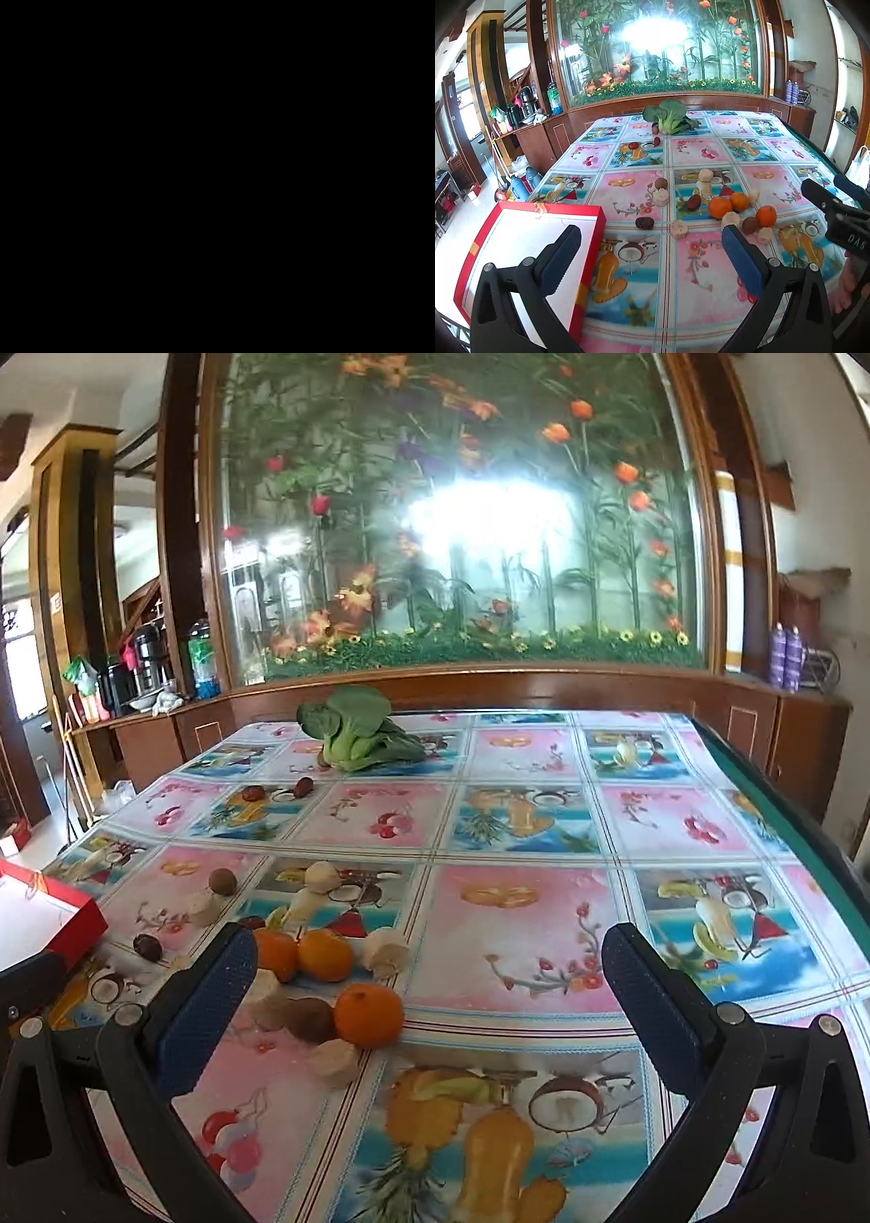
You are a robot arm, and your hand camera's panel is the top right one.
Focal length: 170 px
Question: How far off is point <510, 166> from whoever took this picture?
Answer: Maybe 1452 mm.

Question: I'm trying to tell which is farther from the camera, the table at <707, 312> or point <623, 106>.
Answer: Point <623, 106> is deeper.

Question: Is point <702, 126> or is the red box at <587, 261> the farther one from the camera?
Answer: It would be point <702, 126>.

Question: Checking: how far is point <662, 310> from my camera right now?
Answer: The depth is 135 mm.

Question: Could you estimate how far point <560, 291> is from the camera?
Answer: Estimated at 143 mm.

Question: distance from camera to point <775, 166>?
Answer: About 304 mm.

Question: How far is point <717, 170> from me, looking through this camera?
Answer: 316 mm, roughly.

